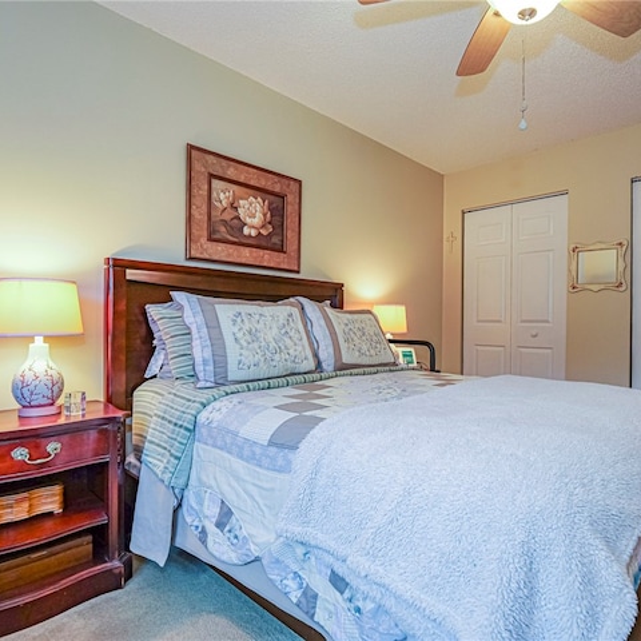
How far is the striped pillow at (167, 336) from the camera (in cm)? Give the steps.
Edges: (166, 302), (181, 379)
Real span ≈ 37.6 cm
Apparent span = √((181 - 166)² + (379 - 302)²) = 78 px
Focal length ≈ 420 px
Distance from the camera = focal length × real span / apparent span = 420 × 37.6 / 78 = 202.5 cm
